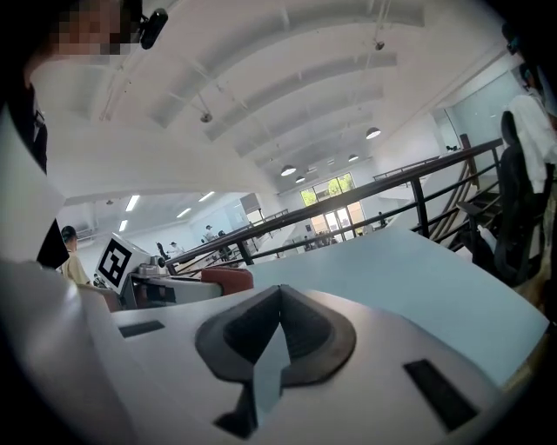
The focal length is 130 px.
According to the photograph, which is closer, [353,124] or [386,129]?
[386,129]

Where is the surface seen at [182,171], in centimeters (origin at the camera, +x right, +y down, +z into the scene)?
(-209.8, -105.0, 231.2)

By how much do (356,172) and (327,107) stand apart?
3.46 metres

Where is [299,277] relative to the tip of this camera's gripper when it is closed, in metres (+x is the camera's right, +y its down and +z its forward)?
(0.093, 0.205, 0.458)

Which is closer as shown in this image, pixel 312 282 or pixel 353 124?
pixel 312 282

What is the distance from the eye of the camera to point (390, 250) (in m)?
0.45

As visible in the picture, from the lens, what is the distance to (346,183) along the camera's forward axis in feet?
19.23

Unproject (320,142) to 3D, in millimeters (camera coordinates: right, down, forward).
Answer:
(1602, -3177, 4698)

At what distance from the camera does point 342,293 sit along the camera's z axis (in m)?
0.36

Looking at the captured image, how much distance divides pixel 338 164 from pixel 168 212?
27.136ft

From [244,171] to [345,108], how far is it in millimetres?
3972

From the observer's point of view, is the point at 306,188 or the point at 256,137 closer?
the point at 256,137

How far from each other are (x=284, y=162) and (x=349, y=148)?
3.11m

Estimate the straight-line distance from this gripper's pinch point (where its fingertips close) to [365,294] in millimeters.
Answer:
365

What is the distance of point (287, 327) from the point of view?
0.298 ft

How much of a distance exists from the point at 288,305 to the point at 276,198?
6.63 meters

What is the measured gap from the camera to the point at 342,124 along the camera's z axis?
12.650ft

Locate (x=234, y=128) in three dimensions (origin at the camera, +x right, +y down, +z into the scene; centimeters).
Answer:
(-126.8, -254.4, 304.5)

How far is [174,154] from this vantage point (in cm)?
213.9

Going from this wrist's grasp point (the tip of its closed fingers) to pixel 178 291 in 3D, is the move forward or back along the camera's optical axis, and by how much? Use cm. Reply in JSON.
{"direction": "forward", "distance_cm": 2.1}

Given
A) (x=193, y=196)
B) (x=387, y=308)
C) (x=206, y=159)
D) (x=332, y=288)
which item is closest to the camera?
(x=387, y=308)

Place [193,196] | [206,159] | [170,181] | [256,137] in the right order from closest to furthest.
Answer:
[170,181]
[206,159]
[256,137]
[193,196]

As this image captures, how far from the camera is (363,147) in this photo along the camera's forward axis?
5.05 metres

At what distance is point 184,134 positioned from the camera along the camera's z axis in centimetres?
231.1

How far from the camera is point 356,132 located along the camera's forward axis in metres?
4.33

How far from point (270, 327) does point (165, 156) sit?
3.25 m

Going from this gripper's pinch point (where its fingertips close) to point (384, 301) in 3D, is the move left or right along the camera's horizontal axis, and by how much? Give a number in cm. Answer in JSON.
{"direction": "right", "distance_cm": 27.6}
